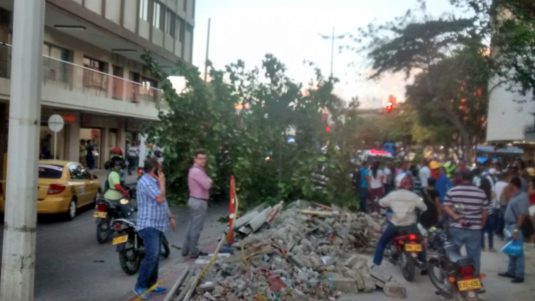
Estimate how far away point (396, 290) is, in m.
7.395
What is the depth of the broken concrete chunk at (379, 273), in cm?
788.9
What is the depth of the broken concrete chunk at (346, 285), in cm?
748.0
